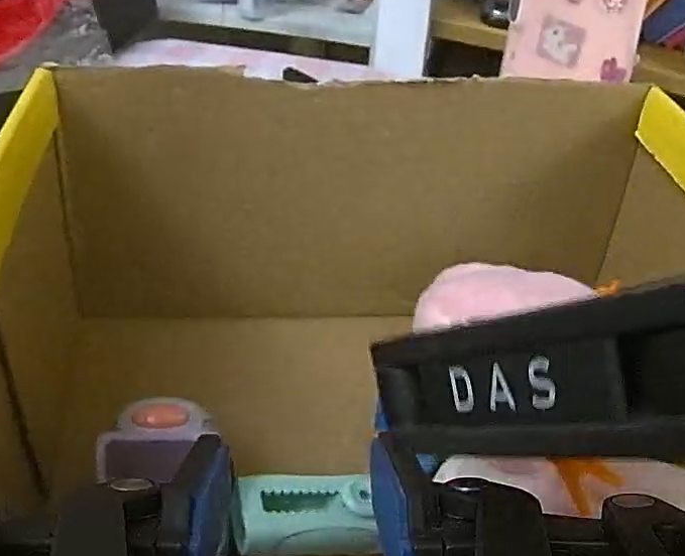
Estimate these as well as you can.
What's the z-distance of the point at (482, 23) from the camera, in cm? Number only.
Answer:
55.5
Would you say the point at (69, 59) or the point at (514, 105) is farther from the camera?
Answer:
point at (69, 59)
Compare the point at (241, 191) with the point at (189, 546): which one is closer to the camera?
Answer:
point at (189, 546)
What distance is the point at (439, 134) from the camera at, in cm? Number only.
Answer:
27.3
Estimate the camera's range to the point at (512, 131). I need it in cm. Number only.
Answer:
27.5
